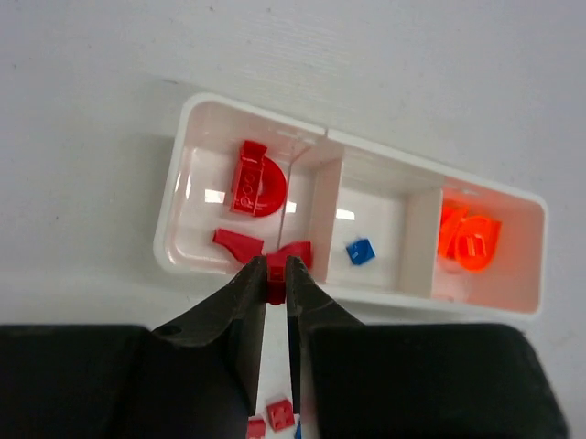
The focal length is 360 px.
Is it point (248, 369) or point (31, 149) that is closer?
point (248, 369)

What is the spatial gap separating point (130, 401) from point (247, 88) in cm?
25.8

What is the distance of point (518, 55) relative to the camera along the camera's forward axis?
14.74 inches

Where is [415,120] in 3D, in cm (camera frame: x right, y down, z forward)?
(10.7, -9.3, 31.8)

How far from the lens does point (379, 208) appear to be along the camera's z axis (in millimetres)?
291

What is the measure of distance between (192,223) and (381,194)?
150 mm

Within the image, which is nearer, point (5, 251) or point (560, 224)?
point (5, 251)

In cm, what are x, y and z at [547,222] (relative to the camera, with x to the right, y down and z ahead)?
(19.8, -0.2, 27.8)

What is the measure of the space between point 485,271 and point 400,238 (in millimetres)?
88

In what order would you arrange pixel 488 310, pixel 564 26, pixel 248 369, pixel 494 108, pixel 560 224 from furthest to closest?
1. pixel 564 26
2. pixel 560 224
3. pixel 494 108
4. pixel 488 310
5. pixel 248 369

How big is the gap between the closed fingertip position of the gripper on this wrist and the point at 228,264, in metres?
0.10

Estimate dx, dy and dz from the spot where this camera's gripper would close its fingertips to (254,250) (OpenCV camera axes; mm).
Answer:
(-22, 1, 90)

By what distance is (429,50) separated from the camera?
33.0 centimetres

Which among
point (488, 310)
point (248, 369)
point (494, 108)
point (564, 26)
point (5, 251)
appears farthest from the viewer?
point (564, 26)

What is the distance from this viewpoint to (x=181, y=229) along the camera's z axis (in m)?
0.24

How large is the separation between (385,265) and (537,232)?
123mm

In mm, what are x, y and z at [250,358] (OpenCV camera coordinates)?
(-12, 37, 99)

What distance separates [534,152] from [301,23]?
275 mm

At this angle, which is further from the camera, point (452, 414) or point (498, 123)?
point (498, 123)

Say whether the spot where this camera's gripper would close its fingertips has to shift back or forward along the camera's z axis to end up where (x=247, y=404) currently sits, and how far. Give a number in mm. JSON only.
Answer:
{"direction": "back", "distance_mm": 54}

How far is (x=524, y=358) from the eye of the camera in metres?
0.03

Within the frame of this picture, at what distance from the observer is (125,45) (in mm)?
235

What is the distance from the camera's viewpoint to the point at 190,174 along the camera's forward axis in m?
0.24

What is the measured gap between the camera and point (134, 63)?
0.773 feet

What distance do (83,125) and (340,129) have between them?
0.598 ft

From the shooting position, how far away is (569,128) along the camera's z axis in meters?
0.40

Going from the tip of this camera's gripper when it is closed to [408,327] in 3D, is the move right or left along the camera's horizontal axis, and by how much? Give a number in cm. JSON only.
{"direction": "right", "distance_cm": 1.7}
